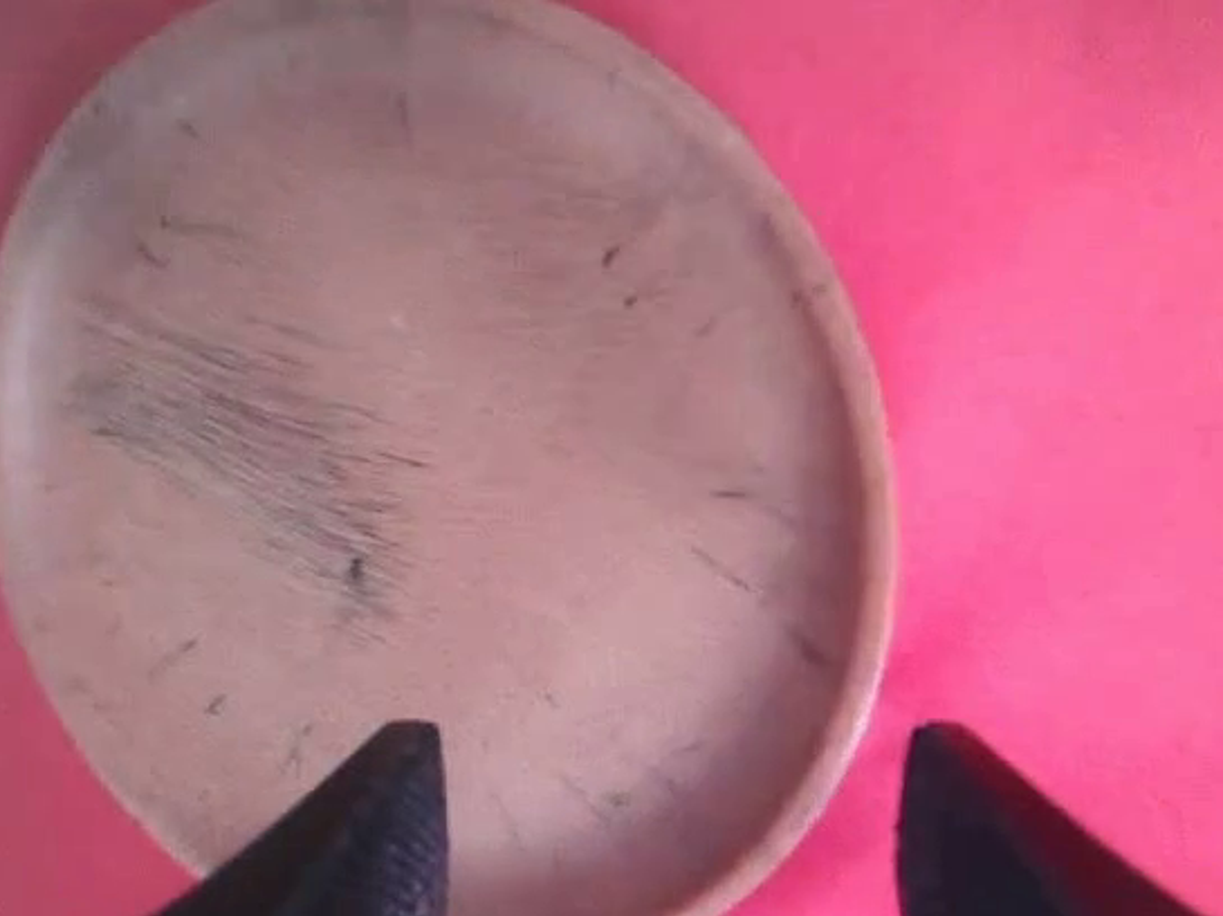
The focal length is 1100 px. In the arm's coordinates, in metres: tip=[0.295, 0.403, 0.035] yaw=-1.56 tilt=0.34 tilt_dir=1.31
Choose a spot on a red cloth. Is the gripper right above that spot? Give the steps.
Red cloth: pixel (1100, 214)
Spot straight below the gripper: (770, 656)
Error right in the picture ≈ 0.038 m
Error up in the picture ≈ 0.063 m
Picture right, in the arm's axes = (cos(yaw), sin(yaw)) = (cos(-1.56), sin(-1.56)) = (0.011, -1.000)
Picture up, in the arm's axes = (-sin(yaw), cos(yaw)) = (1.000, 0.011)
Move = error right · picture right + error up · picture up = 0.038 · (0.011, -1.000) + 0.063 · (1.000, 0.011) = (0.063, -0.037) m
Goal = tip + move = (0.295, 0.403) + (0.063, -0.037) = (0.358, 0.366) m
Length of the move = √(0.063² + (-0.037)²) = 0.073 m
Lined up (within 0.02 m)? 0.073 ≥ 0.02, so no
